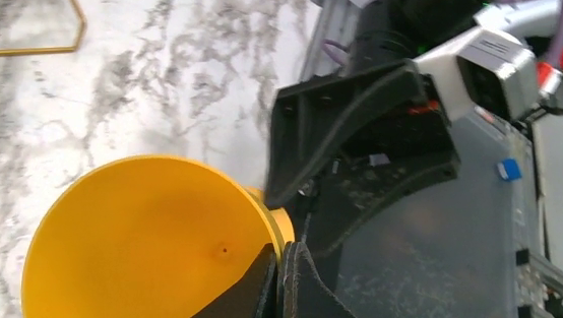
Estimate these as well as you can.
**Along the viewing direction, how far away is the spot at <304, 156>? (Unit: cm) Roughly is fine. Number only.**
28

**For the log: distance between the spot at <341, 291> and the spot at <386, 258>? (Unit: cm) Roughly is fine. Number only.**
10

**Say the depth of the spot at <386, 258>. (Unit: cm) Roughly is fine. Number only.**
60

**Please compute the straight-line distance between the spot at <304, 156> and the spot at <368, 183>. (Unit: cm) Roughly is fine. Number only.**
7

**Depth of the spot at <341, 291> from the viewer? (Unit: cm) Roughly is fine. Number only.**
54

